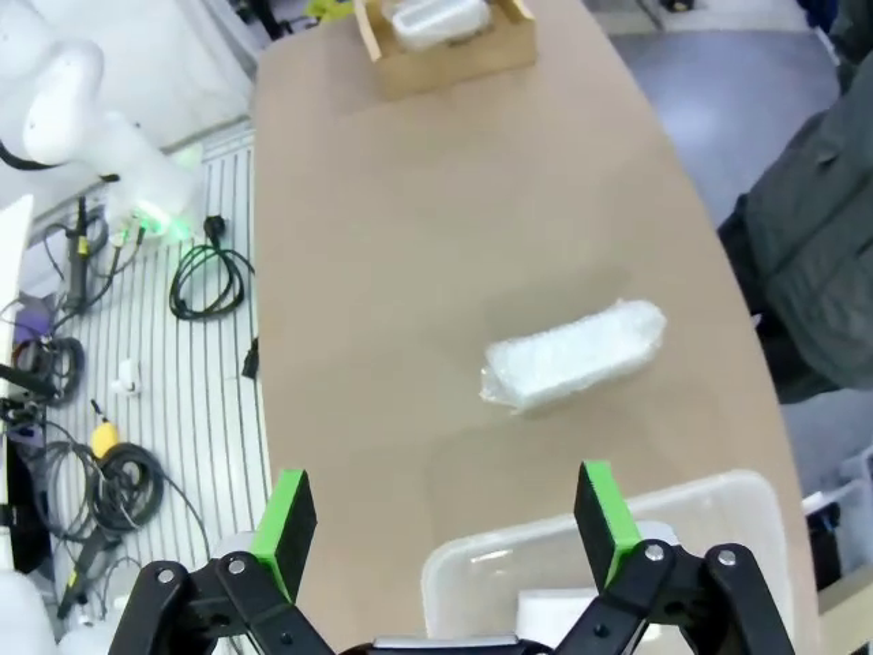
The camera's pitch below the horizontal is 69°.
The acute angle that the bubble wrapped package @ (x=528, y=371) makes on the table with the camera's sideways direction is 16°.
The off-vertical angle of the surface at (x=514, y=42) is 1°.
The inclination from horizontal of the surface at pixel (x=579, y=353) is 3°.
